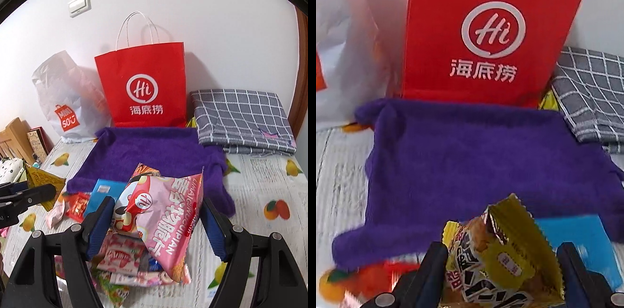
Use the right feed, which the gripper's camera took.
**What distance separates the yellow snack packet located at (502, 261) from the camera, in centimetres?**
9.5

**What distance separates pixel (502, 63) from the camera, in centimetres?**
36.9

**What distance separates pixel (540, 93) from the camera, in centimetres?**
42.5

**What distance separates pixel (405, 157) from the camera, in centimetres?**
34.6

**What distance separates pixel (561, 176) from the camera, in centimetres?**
37.2

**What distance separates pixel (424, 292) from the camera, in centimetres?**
8.2

